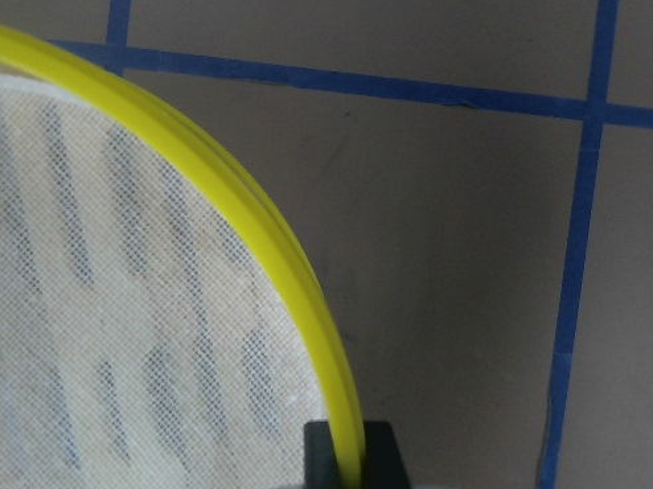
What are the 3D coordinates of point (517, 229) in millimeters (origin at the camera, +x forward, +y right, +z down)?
(301, 93, -8)

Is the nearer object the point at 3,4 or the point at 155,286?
the point at 155,286

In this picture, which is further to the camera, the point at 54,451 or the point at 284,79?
the point at 284,79

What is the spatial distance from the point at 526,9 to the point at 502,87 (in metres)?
0.039

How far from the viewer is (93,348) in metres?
0.162

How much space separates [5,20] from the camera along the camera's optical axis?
0.930 feet

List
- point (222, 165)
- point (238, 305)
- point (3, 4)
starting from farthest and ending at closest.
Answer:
point (3, 4)
point (238, 305)
point (222, 165)

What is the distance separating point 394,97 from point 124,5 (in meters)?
0.136

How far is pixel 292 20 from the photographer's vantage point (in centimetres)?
28.9

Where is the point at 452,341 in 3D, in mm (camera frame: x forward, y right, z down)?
(305, 62, 48)

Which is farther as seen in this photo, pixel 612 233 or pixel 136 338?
pixel 612 233

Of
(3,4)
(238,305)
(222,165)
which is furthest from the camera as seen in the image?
(3,4)

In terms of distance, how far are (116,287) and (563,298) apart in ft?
0.743

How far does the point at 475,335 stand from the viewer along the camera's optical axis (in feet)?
1.001

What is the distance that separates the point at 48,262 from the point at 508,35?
235 millimetres

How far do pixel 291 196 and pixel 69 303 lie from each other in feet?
0.494

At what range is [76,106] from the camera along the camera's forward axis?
0.145 m

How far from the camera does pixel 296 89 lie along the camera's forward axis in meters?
0.292

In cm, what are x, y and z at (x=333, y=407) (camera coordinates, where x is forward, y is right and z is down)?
(13.3, 0.2, 3.5)

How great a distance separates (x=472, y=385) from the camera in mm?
307

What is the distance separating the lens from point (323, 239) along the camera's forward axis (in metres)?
0.298

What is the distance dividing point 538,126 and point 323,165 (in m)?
0.106

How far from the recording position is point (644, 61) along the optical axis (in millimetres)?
297
